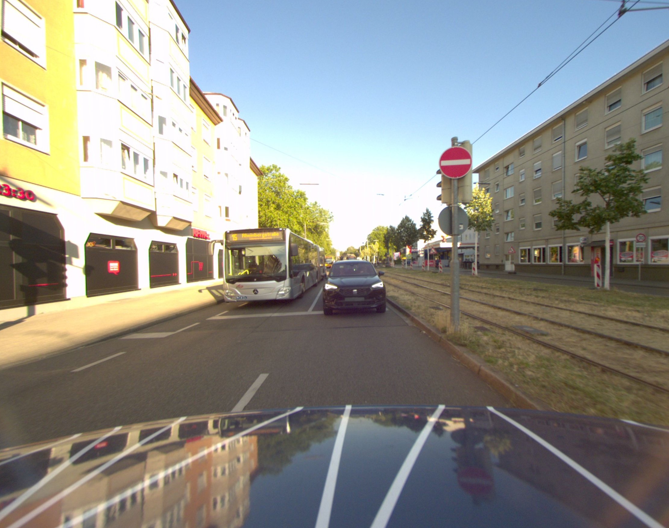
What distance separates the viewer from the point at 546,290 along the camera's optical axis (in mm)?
12784

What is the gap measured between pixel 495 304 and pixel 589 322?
3.20 meters

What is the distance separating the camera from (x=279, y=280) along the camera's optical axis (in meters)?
9.86

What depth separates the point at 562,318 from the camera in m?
7.24

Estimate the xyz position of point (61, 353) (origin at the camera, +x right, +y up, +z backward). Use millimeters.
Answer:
(-5501, -1826, -5881)

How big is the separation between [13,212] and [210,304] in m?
6.19

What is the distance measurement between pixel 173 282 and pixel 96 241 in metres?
5.74

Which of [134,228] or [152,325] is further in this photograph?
[134,228]

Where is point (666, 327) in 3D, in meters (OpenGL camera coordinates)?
(7.75, -1.48, -5.95)

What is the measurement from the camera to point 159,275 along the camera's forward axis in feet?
50.8

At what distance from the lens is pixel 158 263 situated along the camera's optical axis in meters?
15.4

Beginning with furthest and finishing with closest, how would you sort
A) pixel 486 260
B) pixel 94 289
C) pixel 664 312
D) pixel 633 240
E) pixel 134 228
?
pixel 486 260 → pixel 633 240 → pixel 134 228 → pixel 94 289 → pixel 664 312

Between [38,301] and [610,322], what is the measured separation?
16.5 metres

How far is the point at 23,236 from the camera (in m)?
8.88

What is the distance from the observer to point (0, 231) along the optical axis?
827cm

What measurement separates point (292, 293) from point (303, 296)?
2.88 m

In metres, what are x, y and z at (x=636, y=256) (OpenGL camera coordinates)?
(21.41, 0.54, -18.28)

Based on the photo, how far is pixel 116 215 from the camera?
11.7m

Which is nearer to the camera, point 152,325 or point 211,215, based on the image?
point 152,325

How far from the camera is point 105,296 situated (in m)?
11.8

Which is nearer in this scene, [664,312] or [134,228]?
[664,312]

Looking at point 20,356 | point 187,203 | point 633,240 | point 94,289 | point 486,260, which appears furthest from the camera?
point 486,260

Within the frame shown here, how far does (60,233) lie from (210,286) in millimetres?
9787
